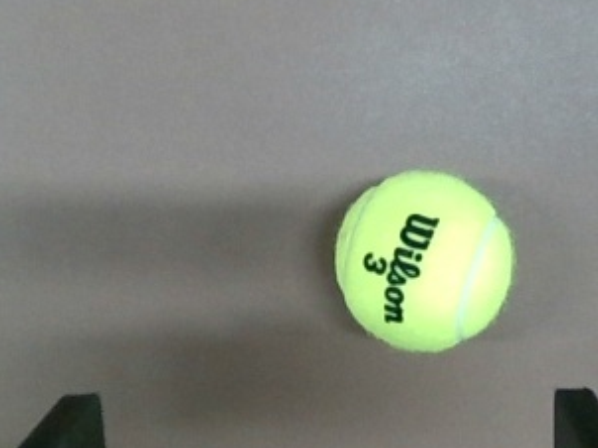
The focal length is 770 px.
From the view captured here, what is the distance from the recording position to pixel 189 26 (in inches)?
12.76

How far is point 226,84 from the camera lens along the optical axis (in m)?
0.33

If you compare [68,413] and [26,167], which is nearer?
[68,413]

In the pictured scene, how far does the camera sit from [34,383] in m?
0.35

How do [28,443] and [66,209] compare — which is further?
[66,209]

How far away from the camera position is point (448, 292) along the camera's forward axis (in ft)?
0.89

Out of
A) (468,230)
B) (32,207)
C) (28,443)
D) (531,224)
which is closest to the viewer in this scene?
(28,443)

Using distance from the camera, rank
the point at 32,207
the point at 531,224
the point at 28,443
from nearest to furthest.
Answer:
the point at 28,443
the point at 531,224
the point at 32,207

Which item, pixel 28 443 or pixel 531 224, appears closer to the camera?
pixel 28 443

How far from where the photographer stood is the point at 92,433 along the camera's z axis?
6.11 inches

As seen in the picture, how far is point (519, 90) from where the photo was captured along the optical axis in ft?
1.03

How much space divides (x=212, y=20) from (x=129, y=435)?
17.9cm

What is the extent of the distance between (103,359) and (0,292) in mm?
52

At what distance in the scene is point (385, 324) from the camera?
0.924 feet

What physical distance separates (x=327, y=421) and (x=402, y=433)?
0.03 m

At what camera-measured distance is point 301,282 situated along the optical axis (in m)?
0.33

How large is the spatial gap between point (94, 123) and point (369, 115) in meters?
0.12

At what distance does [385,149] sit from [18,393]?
0.19 meters

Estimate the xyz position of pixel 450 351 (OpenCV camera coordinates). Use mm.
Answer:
(65, 54, 328)

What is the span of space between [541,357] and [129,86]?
0.686 ft

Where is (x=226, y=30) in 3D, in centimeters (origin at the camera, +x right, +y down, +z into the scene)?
(-3.0, -8.2, 32.3)

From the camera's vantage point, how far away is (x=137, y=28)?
326 millimetres

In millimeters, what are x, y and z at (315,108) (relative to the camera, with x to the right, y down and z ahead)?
(7, -49, 323)
